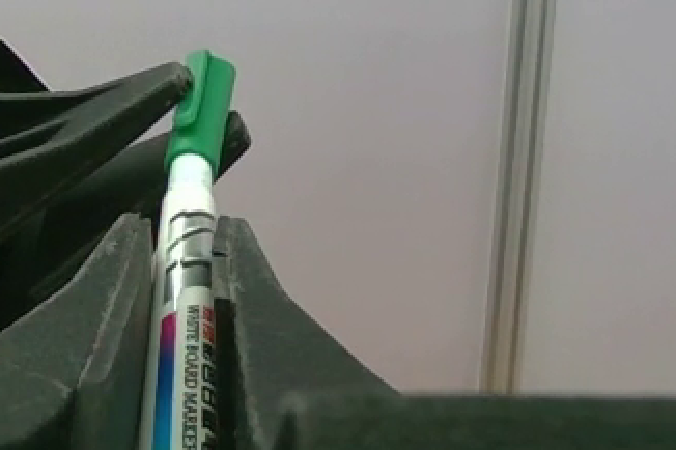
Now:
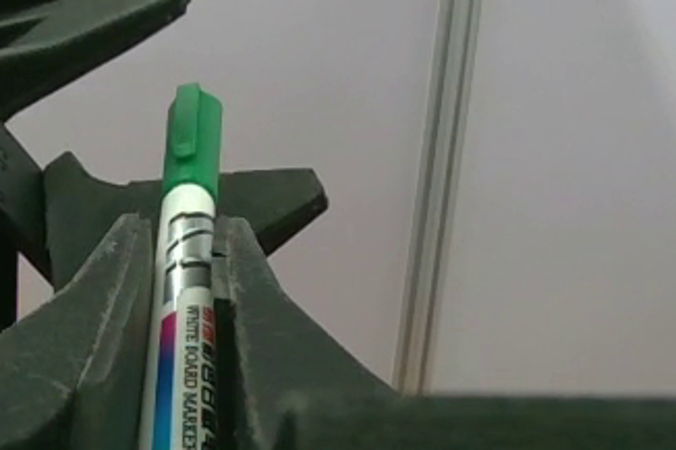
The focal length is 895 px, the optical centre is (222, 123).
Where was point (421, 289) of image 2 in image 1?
[510, 252]
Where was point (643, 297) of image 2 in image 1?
out of view
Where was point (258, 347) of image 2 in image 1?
on the gripper
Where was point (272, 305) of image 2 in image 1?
on the gripper
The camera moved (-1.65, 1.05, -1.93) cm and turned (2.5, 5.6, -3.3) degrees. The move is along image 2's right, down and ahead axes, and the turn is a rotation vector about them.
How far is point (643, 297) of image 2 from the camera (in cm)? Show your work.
Same point in image 1: out of view, so can't triangulate
Estimated depth ~ 76.0 cm
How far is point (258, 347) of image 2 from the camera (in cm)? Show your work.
Same point in image 1: it moves with the camera, so can't triangulate
Estimated depth ~ 9.0 cm
